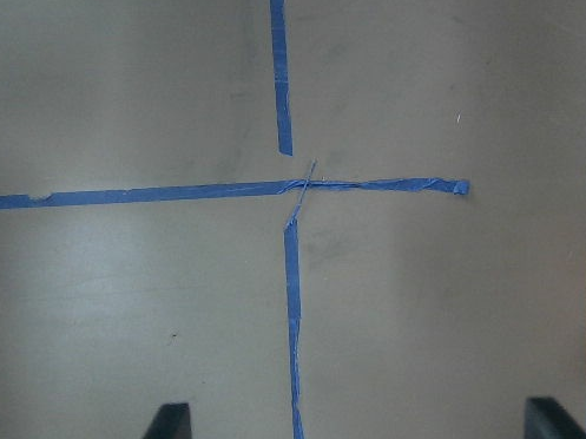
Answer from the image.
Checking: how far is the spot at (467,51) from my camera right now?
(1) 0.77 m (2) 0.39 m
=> 2
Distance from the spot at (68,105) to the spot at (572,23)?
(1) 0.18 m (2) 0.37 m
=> 2
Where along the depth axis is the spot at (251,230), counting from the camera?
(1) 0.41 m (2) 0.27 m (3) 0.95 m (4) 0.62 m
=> 1
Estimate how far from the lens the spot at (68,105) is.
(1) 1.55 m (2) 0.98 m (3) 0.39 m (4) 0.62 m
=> 3
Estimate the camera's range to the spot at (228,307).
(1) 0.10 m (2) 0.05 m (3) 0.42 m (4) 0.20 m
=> 3
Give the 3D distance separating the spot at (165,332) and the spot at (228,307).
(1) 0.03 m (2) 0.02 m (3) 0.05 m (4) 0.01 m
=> 3
